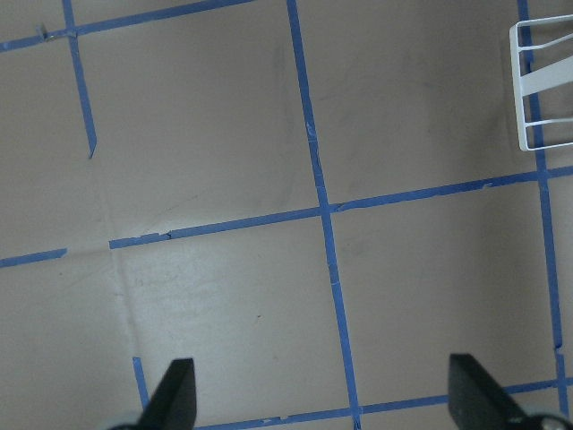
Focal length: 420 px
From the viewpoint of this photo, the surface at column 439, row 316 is forty-seven centimetres away.
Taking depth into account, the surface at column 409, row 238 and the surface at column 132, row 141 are thirty-three centimetres apart.
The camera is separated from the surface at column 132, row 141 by forty-six centimetres.
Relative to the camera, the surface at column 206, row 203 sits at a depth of forty-seven centimetres.
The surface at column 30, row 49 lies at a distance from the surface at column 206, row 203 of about twenty-six centimetres.
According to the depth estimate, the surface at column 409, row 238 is forty-six centimetres from the camera.
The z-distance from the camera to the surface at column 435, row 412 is forty-eight centimetres.
